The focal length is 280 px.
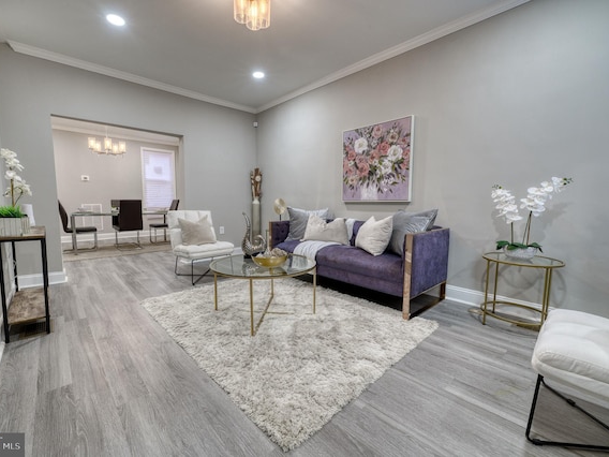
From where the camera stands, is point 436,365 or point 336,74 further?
point 336,74

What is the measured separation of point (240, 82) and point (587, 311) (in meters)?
4.34

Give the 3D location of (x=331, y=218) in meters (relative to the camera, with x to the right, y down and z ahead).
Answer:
(0.36, -0.14, 3.86)

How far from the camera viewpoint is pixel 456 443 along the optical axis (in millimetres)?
1178

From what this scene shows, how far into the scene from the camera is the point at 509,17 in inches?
94.5

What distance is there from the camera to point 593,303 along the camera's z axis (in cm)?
216

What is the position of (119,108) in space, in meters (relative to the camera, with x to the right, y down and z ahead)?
(-2.46, -1.58, 3.61)

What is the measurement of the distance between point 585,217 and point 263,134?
426 cm

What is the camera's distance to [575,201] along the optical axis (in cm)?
219

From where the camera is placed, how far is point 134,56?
3.14 meters

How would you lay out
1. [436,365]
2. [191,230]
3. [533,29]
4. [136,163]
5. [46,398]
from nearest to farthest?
1. [46,398]
2. [436,365]
3. [533,29]
4. [191,230]
5. [136,163]

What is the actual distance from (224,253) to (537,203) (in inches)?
120

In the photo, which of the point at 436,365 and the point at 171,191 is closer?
the point at 436,365

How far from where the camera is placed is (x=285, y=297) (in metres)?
2.76

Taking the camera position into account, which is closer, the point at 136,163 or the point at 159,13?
the point at 159,13

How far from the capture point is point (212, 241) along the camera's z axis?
354 cm

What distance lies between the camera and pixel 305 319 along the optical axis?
2.28 m

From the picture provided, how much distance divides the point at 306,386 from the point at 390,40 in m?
3.22

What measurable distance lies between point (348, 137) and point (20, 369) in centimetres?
356

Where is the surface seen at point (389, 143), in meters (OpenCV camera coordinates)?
(0.95, -0.95, 3.18)

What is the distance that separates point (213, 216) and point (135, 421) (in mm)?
3667

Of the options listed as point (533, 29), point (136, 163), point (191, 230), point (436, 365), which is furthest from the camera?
point (136, 163)

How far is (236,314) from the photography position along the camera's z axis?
2.35m
